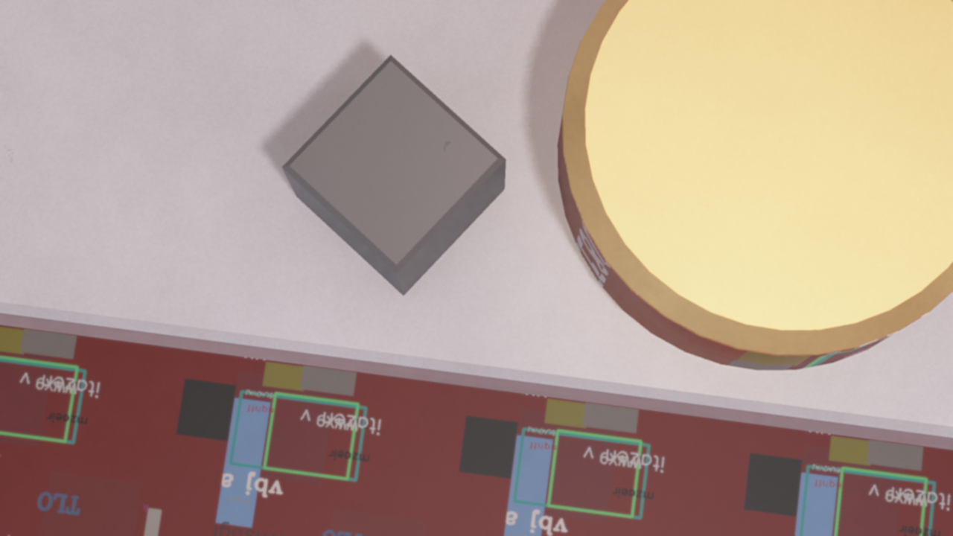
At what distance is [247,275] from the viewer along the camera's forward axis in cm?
38.3

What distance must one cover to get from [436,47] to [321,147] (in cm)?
4.6

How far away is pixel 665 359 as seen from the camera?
380mm

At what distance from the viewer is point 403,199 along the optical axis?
1.164 feet

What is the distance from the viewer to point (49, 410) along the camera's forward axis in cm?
103.6

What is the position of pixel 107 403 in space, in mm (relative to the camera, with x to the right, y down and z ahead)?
(-202, 74, 1036)

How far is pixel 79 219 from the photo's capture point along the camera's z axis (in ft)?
1.264

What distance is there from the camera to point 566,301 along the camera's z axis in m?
0.382

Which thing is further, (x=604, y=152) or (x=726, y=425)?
(x=726, y=425)

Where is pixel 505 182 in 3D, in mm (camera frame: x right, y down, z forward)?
(6, -18, 386)

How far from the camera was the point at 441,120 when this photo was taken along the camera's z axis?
0.357m

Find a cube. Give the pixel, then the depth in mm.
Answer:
(397, 174), 356 mm

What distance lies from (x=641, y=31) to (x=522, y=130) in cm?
4.4

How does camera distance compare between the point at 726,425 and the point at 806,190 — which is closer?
the point at 806,190

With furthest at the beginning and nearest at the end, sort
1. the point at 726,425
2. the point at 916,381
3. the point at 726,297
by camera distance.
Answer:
the point at 726,425, the point at 916,381, the point at 726,297

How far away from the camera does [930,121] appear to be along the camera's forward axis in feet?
1.149

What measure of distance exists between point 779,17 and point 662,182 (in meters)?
0.039

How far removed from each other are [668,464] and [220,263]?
67.3 centimetres
